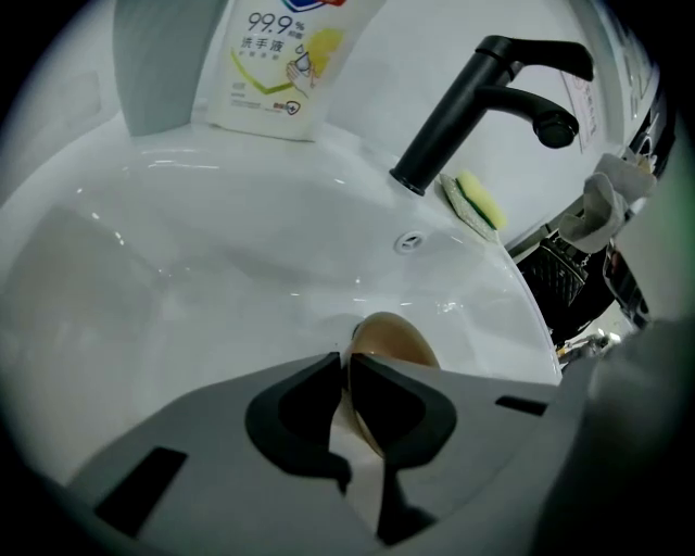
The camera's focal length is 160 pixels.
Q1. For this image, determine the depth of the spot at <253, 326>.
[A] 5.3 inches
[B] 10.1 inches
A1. A

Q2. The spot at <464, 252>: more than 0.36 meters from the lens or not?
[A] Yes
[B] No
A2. B

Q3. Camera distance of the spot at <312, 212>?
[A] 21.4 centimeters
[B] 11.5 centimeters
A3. B

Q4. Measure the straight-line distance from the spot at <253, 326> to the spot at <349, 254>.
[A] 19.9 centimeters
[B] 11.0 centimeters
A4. B

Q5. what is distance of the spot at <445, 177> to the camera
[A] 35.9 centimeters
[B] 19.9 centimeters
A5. B

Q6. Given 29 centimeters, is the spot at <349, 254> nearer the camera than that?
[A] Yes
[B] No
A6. A

